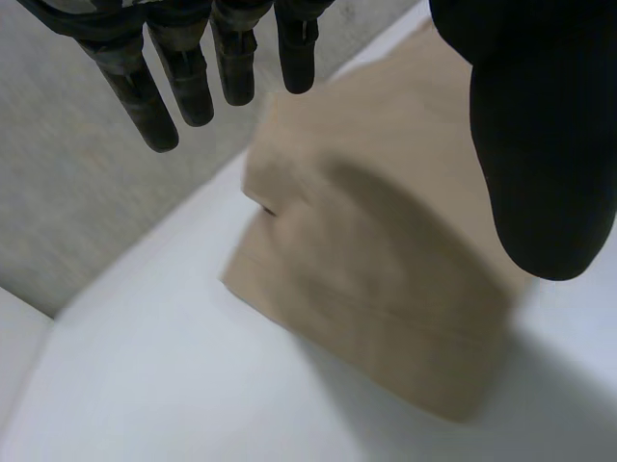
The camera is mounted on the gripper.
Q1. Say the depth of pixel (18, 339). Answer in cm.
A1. ~57.9cm.

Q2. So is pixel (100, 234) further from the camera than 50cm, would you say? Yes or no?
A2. Yes.

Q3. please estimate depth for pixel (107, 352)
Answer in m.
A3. ~0.468m.

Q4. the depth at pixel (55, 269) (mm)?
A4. ~655mm.

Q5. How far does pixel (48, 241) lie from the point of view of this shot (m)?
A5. ~0.636m.

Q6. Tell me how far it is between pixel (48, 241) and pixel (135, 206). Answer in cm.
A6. ~15.1cm.

